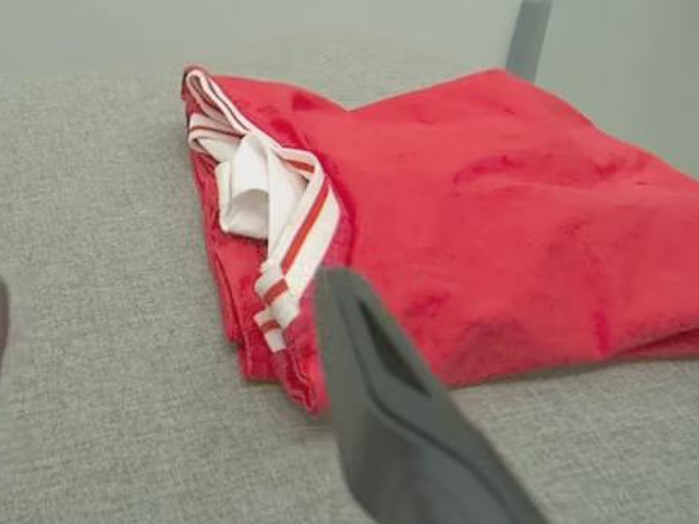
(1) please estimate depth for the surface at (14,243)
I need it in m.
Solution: ~0.280m
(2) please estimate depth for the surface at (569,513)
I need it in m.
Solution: ~0.236m
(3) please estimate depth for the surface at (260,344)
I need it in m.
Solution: ~0.246m
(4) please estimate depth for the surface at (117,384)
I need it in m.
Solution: ~0.235m
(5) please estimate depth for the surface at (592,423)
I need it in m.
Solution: ~0.264m
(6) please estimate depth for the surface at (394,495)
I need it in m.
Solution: ~0.085m
